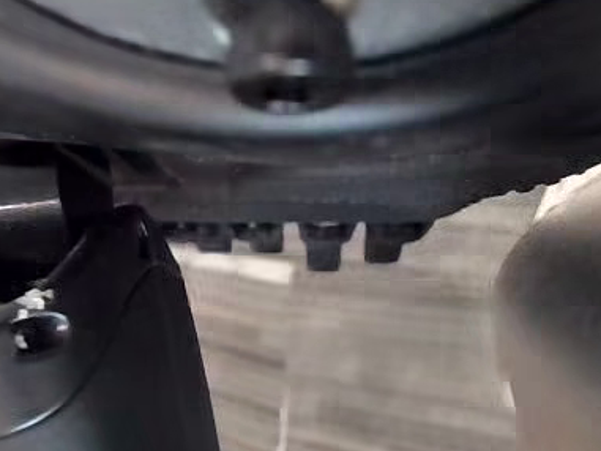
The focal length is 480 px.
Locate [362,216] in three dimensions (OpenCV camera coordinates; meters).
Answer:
(0.011, -0.001, 0.088)

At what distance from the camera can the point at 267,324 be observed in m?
0.682

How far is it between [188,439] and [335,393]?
24.53 inches

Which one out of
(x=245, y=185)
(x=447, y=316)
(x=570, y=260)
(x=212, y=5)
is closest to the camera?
(x=212, y=5)

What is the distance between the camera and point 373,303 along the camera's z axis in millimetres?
631

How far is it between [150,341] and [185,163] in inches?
1.05

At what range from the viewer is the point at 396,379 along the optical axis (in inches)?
24.63

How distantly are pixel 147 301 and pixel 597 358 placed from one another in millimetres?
98

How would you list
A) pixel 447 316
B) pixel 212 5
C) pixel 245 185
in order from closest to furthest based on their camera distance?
pixel 212 5 < pixel 245 185 < pixel 447 316

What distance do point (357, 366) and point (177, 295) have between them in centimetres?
60.6

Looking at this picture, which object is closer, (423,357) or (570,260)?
(570,260)

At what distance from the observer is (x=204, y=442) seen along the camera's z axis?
7.1cm

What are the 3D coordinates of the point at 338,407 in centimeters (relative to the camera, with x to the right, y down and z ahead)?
(5.4, 25.5, 65.1)

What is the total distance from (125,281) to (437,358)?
603 mm

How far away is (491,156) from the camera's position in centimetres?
6.6

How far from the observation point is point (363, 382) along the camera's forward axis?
639 mm

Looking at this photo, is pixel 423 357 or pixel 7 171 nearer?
pixel 7 171

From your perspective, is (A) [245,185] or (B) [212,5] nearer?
(B) [212,5]

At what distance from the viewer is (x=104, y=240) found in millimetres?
60

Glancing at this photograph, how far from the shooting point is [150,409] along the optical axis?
6.0cm

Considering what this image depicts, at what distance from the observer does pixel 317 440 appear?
2.156 feet

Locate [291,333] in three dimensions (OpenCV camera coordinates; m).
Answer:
(-0.013, 0.155, 0.671)

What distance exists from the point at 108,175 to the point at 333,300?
59.5cm
